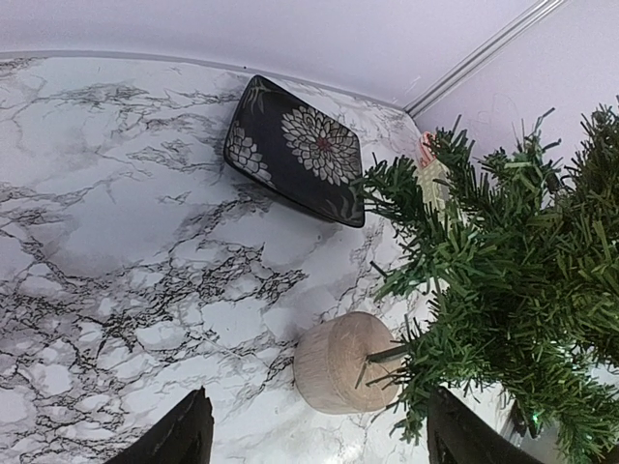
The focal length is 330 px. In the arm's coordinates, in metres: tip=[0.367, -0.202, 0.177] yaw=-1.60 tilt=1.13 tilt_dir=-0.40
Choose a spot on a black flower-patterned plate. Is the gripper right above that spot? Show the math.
Black flower-patterned plate: at (284, 144)
Spot straight below the gripper: (182, 409)
Gap right in the image ≈ 0.070 m
Gap up in the image ≈ 0.317 m
Image right, in the arm's axes = (cos(yaw), sin(yaw)) = (cos(-1.60), sin(-1.60)) = (-0.029, -1.000)
Image up, in the arm's axes = (-sin(yaw), cos(yaw)) = (1.000, -0.029)
Move = gap right * image right + gap up * image up = 0.070 * (-0.029, -1.000) + 0.317 * (1.000, -0.029) = (0.315, -0.079) m
Target = tip + move = (0.367, -0.202) + (0.315, -0.079) = (0.682, -0.281) m
Length of the move = sqrt(0.315^2 + (-0.079)^2) = 0.325 m
Lined up (within 0.02 m)? 0.325 >= 0.02, so no
